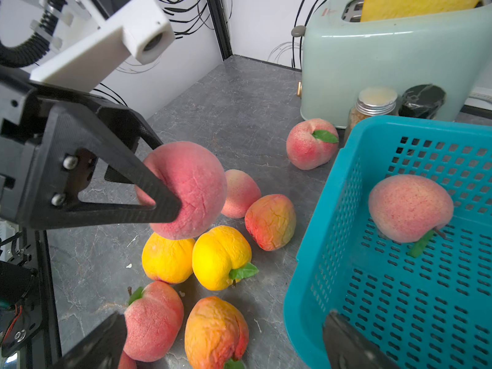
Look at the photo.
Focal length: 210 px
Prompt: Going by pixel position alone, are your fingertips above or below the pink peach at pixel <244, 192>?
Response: below

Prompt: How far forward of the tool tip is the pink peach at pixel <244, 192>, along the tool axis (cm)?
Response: 20.4

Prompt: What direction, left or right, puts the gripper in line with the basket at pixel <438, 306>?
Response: right

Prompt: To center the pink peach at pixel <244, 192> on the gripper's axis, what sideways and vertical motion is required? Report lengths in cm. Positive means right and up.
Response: +2.6, -6.0

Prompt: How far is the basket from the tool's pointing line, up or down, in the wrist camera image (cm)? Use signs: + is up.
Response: -12.0

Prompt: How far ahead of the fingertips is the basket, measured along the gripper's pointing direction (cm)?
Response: 8.1

